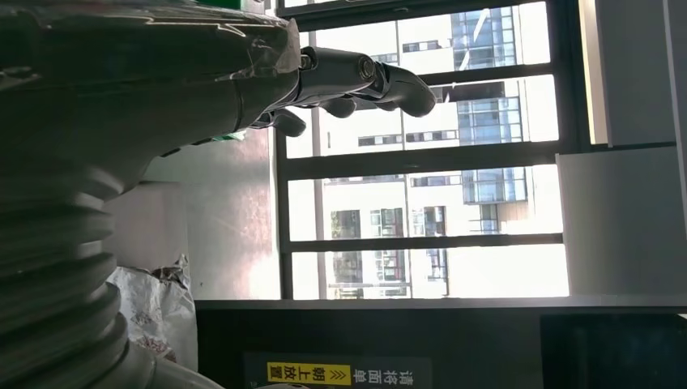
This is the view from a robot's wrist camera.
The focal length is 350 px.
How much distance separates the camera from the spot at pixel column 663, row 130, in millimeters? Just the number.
1515
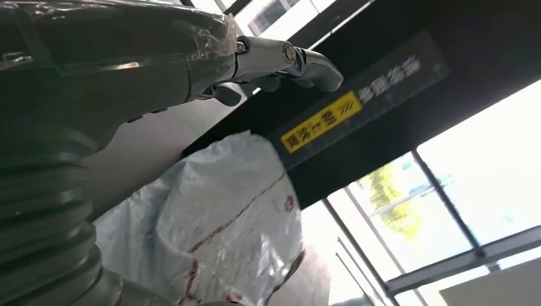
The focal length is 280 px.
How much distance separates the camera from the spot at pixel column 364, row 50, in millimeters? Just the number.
247
